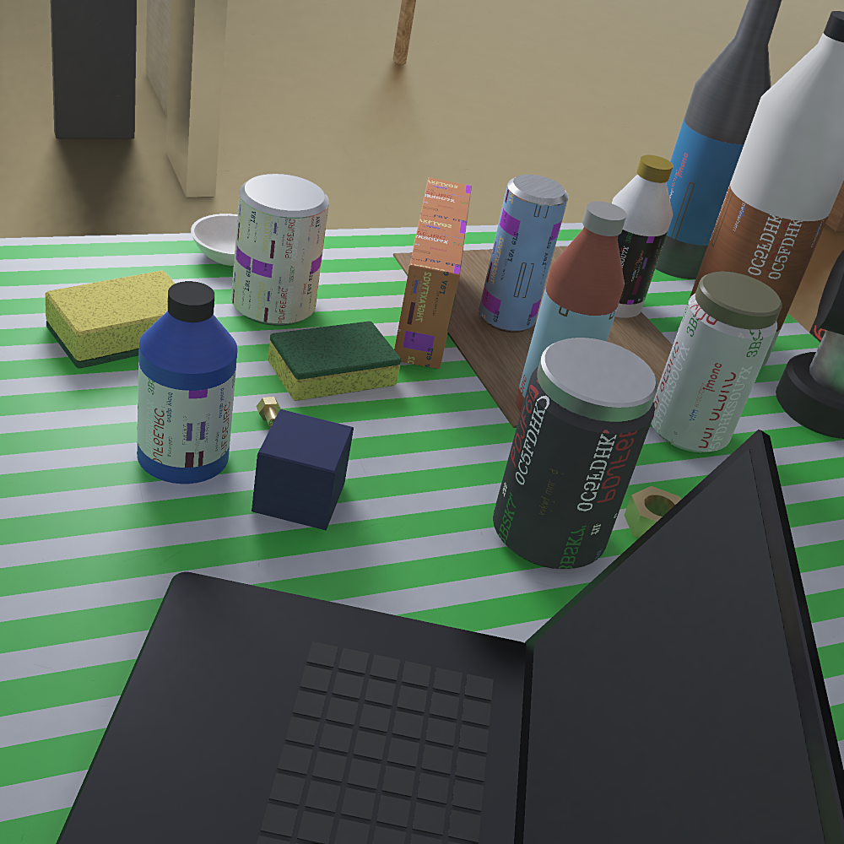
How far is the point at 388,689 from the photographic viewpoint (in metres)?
0.652

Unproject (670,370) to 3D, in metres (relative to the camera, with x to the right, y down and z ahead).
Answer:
(0.198, -0.041, 0.894)

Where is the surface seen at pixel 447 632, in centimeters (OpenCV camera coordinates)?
(1.6, 13.1, 69.7)

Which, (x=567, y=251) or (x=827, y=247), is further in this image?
(x=827, y=247)

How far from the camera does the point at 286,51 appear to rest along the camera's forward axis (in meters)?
3.367

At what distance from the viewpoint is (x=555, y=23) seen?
13.329ft

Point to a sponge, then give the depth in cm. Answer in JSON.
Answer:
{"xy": [332, 359], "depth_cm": 88.9}

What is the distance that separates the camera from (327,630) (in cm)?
68.2

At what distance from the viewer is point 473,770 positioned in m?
0.617

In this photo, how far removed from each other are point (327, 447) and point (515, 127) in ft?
8.495

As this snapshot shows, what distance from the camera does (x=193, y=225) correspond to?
103.2 centimetres

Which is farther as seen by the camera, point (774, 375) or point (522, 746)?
point (774, 375)

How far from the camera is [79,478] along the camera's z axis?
0.771m

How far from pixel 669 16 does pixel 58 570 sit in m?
4.231

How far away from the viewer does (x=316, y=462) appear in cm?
74.3

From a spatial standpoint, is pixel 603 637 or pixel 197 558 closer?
pixel 603 637

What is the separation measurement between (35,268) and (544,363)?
496 millimetres

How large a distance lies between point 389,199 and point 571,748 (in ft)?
7.253

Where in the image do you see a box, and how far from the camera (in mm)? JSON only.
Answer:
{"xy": [433, 273], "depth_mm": 895}
